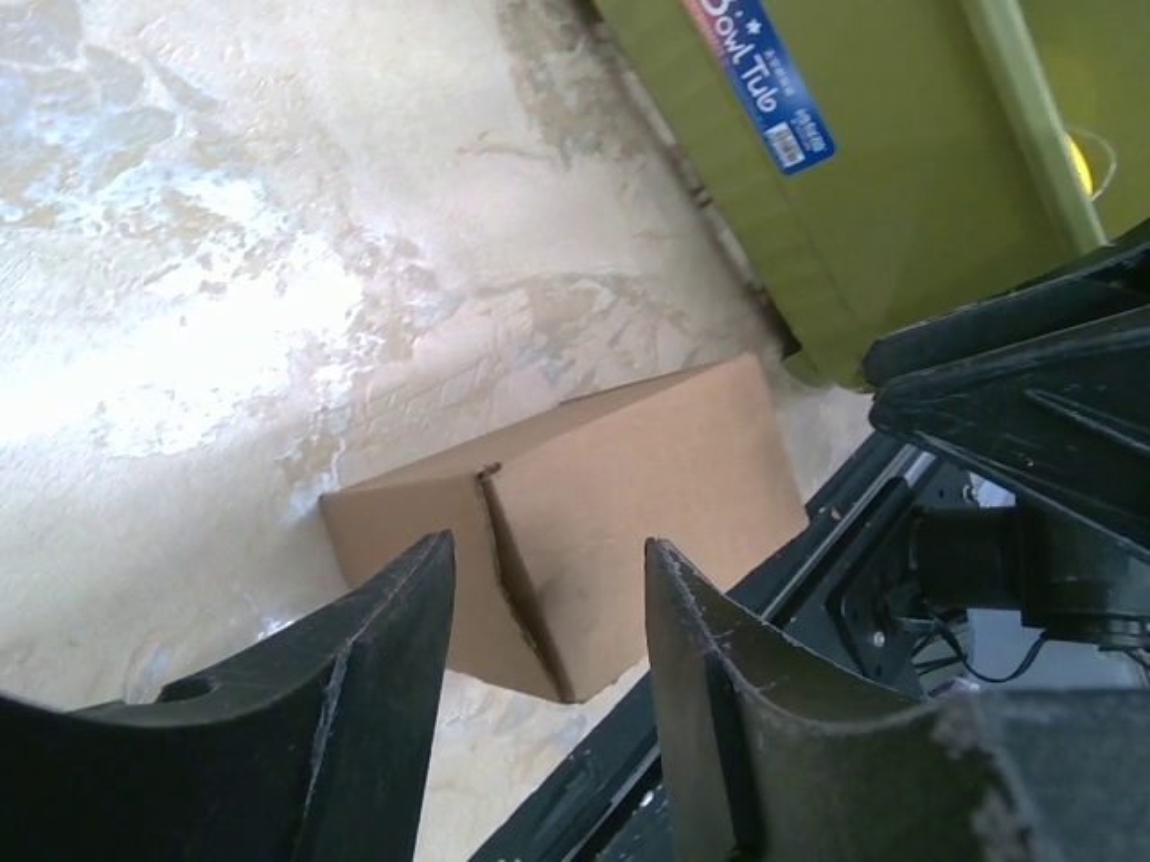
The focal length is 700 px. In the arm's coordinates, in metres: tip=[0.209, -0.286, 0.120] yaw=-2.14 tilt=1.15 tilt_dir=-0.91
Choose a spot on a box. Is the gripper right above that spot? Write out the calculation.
Box: at (593, 505)
Going straight down, the gripper lands at: (519, 553)
Gap right in the image ≈ 0.022 m
Gap up in the image ≈ 0.013 m
Image right, in the arm's axes = (cos(yaw), sin(yaw)) = (cos(-2.14), sin(-2.14)) = (-0.539, -0.842)
Image up, in the arm's axes = (-sin(yaw), cos(yaw)) = (0.842, -0.539)
Move = gap right × image right + gap up × image up = 0.022 × (-0.539, -0.842) + 0.013 × (0.842, -0.539) = (-0.001, -0.026) m
Goal = tip + move = (0.209, -0.286) + (-0.001, -0.026) = (0.208, -0.312) m
Length of the move = √((-0.001)² + (-0.026)²) = 0.026 m
Lined up (within 0.02 m)? 0.026 ≥ 0.02, so no
